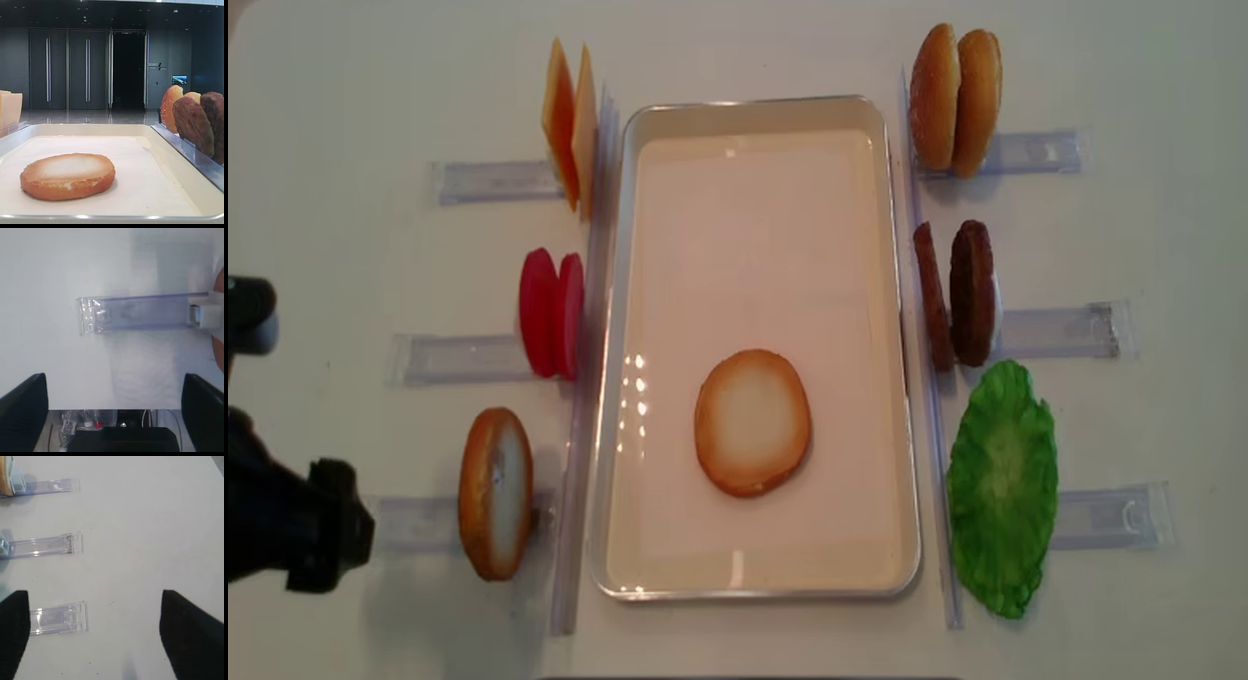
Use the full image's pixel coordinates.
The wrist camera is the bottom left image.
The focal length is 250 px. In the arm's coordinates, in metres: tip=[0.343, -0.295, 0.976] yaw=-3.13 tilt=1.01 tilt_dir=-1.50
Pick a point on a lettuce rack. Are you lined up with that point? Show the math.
Lettuce rack: pixel (58, 619)
Where the gripper would land if lowered vertically: (109, 679)
Offset right in the image ≈ -0.060 m
Offset up in the image ≈ 0.067 m
Image right, in the arm's axes = (cos(yaw), sin(yaw)) = (cos(-3.13), sin(-3.13)) = (-1.000, -0.012)
Image up, in the arm's axes = (-sin(yaw), cos(yaw)) = (0.012, -1.000)
Move = offset right × image right + offset up × image up = -0.060 × (-1.000, -0.012) + 0.067 × (0.012, -1.000) = (0.061, -0.066) m
Target = tip + move = (0.343, -0.295) + (0.061, -0.066) = (0.404, -0.361) m
Length of the move = √(0.061² + (-0.066)²) = 0.090 m
Lined up (within 0.02 m)? 0.090 ≥ 0.02, so no
